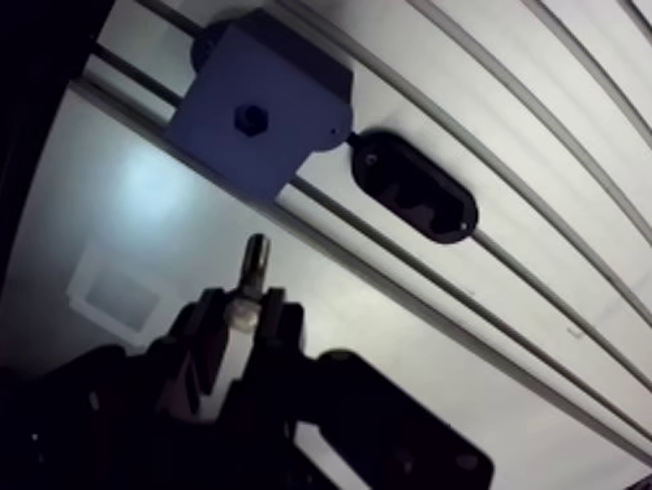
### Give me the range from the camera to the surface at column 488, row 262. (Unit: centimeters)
37.6 cm

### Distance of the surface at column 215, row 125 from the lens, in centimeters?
25.9 cm

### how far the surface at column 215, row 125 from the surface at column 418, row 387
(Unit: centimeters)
30.5 cm

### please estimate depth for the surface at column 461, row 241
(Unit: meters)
0.348 m

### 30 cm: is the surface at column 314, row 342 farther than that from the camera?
Yes

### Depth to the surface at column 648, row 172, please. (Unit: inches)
12.6 in

